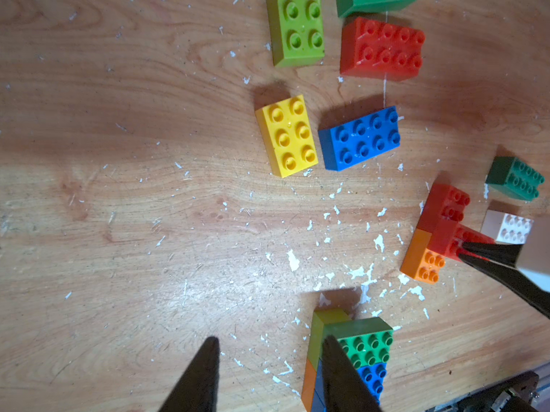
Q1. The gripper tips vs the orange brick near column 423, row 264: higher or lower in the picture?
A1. Lower

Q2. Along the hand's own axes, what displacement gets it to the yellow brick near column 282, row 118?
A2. Right 0.3in, up 2.6in and forward 4.5in

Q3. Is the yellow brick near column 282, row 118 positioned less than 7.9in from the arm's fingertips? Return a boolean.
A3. True

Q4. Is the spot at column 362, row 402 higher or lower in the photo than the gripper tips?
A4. Lower

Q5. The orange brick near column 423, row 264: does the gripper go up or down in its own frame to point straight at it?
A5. Down

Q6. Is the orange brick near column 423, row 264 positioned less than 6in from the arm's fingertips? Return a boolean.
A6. False

